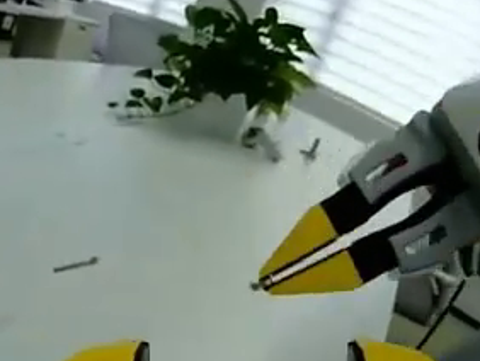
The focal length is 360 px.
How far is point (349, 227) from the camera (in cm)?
18.1
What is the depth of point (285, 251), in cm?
18.2
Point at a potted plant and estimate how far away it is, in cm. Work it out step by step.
Pixel: (235, 67)
Endpoints: (164, 51), (310, 85)
Size in the image = √((310 − 164)² + (85 − 51)²) = 150 px
True size ≈ 36.7 cm
Distance from the camera = focal length × true size ÷ size in the image = 360 × 36.7 ÷ 150 = 88.1 cm
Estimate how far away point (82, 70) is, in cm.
104.2
